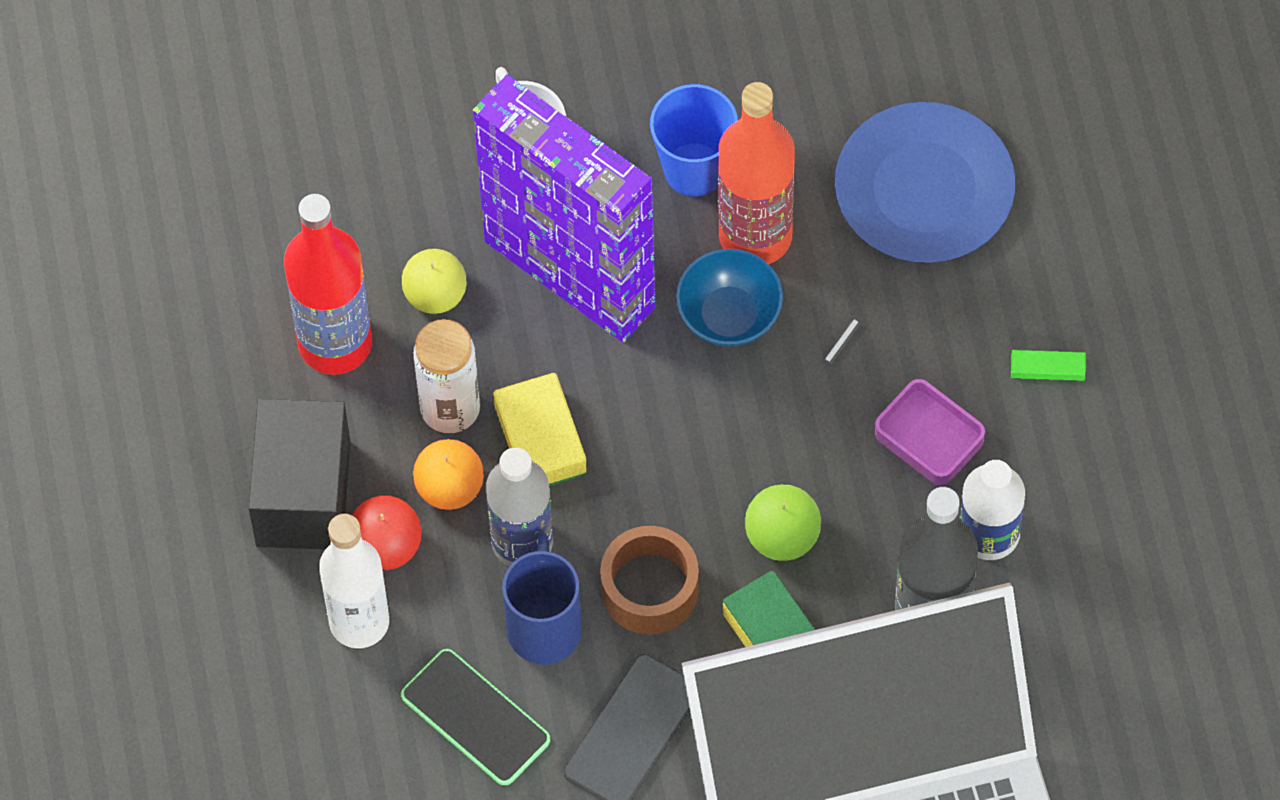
> Would you say the cup at (x=691, y=136) sits under 25 ft away from the camera?
yes
> Depth of pixel (x=183, y=84) from the viewer, in feet? Tell me briefly.
Close to 18.2 ft.
> How far from the mug at (x=542, y=606) is the bottle at (x=993, y=508), in feet? Tell me briefly.
Approximately 1.5 ft.
